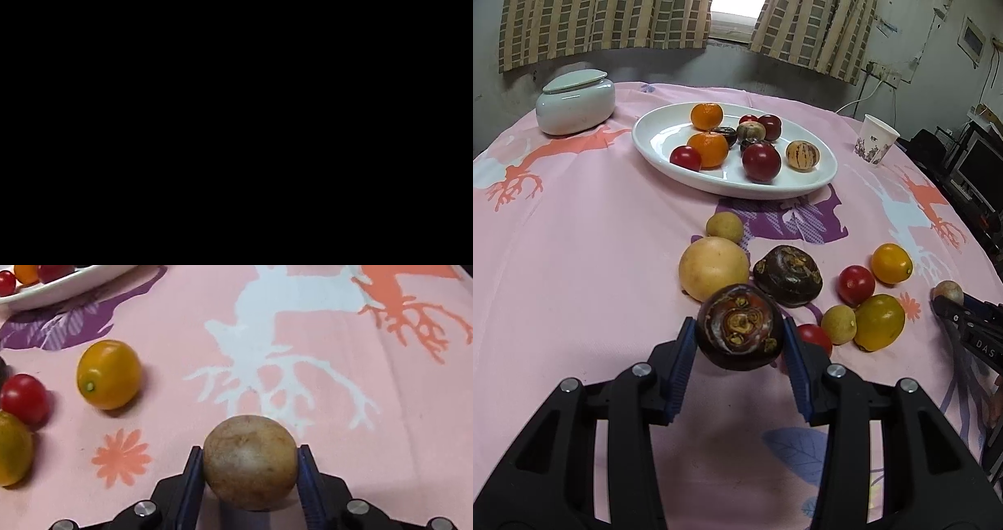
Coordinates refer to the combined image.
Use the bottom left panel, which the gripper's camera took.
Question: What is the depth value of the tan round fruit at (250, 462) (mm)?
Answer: Its depth is about 102 millimeters.

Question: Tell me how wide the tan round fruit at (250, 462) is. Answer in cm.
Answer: I'd put it at 3.7 centimeters.

